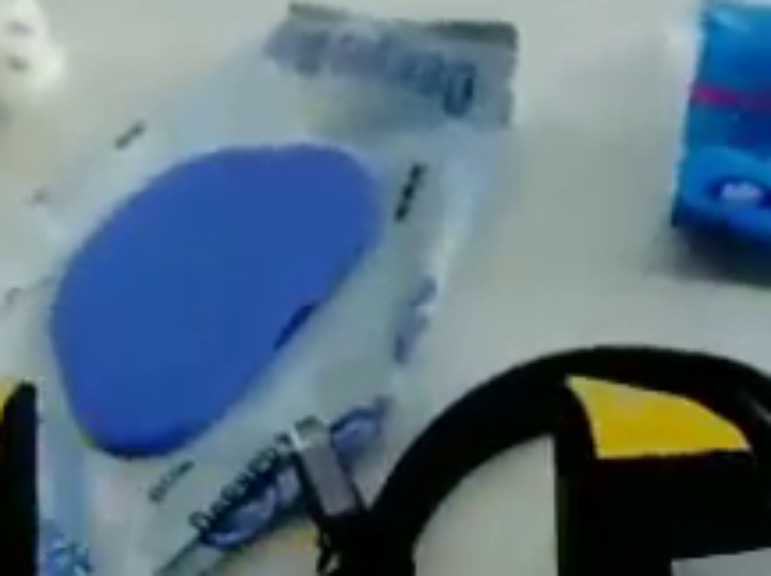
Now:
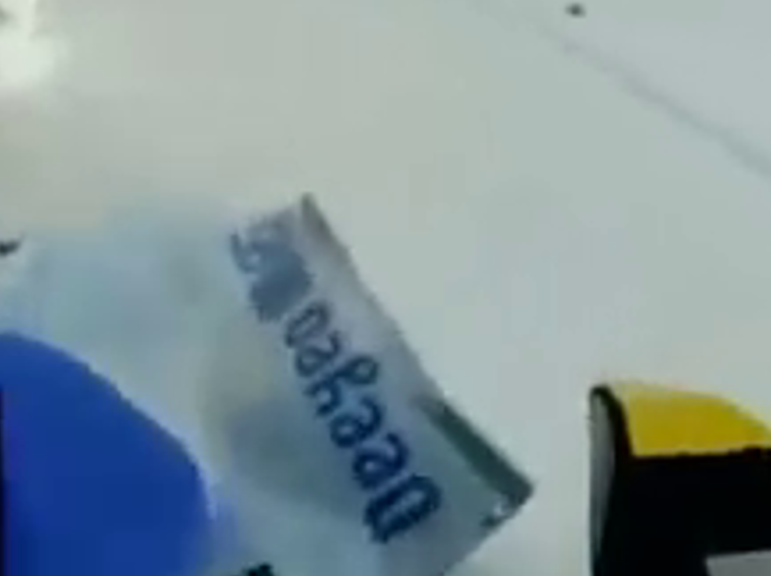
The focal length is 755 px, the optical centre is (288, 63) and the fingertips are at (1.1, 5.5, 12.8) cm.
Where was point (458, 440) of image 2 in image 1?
[460, 34]
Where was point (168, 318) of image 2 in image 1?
[261, 104]
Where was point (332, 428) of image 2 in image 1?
[394, 78]
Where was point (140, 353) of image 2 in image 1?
[262, 126]
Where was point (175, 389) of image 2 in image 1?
[296, 129]
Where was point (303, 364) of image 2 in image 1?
[355, 65]
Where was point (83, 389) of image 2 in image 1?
[246, 156]
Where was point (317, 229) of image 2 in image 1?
[309, 14]
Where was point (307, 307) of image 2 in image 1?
[337, 43]
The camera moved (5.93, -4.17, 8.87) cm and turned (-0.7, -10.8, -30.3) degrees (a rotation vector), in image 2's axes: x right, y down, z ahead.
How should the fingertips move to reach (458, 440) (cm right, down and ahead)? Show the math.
Match in image 1: (460, 34)
Lens distortion: too large to triangulate
Estimated depth ≈ 12.3 cm
Right of the camera ≈ 3.1 cm
Down from the camera ≈ 6.9 cm
From the fingertips = (right, down, depth) - fingertips = (3.1, 6.9, 12.3) - (1.1, 5.5, 12.8) = (2.0, 1.4, -0.5) cm
Would closing now pinch that exact spot? maybe
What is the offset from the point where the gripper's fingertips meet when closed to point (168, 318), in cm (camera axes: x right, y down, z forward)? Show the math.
Match in image 1: (261, 104)
Lens distortion: small
Without the rotation = (261, 104) rotated by (0.7, 10.8, 30.3) degrees = (383, 113)
Shift in x = 383 - 168 = 215 px
Pixels from centre = 383 - 288 = 95 px
Depth = (focal length * move right - pixels from centre * move ahead) / shift = (755 * 5.93 - 95 * 8.87) / 215 = (4477.15 - 842.65) / 215 = 3634.5 / 215 = 16.9 cm
Right of the camera ≈ -2.8 cm
Down from the camera ≈ 6.0 cm
From the fingertips = (right, down, depth) - fingertips = (-2.8, 6.0, 16.9) - (1.1, 5.5, 12.8) = (-3.9, 0.5, 4.1) cm
Would closing now pinch that exact spot? no
